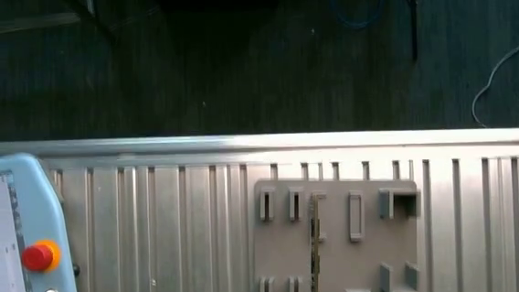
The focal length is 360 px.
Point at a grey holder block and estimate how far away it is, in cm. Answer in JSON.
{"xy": [397, 289], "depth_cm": 43.9}
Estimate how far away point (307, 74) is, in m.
1.30
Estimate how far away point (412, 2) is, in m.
1.20
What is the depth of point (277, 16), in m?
1.30
